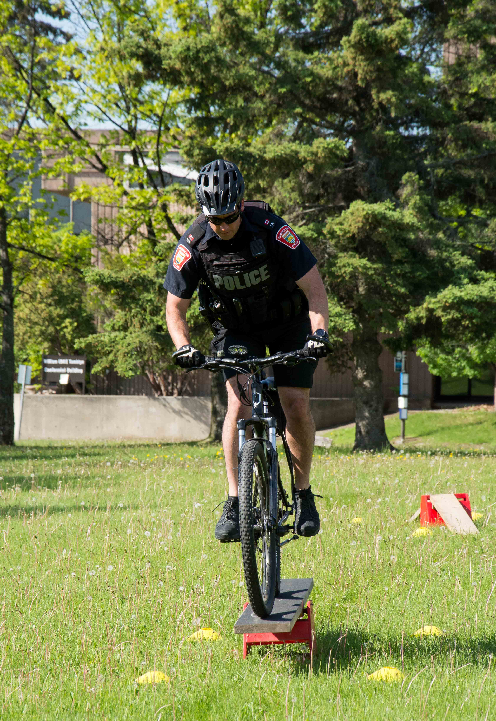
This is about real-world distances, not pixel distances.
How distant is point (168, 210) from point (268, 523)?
30267mm

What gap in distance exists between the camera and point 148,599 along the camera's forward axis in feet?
25.7

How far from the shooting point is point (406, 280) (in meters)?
25.5

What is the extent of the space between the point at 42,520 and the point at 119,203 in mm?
27045

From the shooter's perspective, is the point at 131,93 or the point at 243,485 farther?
the point at 131,93

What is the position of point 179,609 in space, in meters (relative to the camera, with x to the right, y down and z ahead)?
(-0.38, 1.38, 7.46)

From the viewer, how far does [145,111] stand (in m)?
36.4

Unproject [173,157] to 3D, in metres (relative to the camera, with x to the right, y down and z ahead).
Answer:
(-3.76, -10.22, 67.69)

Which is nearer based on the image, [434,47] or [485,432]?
[434,47]

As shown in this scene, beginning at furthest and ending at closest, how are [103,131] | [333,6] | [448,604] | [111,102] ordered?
1. [103,131]
2. [111,102]
3. [333,6]
4. [448,604]

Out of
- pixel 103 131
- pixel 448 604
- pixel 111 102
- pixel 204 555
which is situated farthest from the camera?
pixel 103 131

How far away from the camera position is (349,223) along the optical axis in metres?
24.3

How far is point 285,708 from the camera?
16.5ft

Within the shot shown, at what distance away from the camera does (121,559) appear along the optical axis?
9.40 meters

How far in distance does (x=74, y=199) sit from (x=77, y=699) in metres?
33.4

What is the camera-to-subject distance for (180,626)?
23.0 ft

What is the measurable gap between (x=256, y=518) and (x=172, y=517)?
19.2 ft

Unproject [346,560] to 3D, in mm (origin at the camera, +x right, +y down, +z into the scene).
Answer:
(677, 1383, 9297)

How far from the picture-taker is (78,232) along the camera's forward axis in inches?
2744

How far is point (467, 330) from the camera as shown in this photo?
26141 millimetres

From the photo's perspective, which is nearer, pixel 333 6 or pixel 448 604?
pixel 448 604

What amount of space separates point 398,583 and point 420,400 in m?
50.7

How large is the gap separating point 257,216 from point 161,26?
102 feet
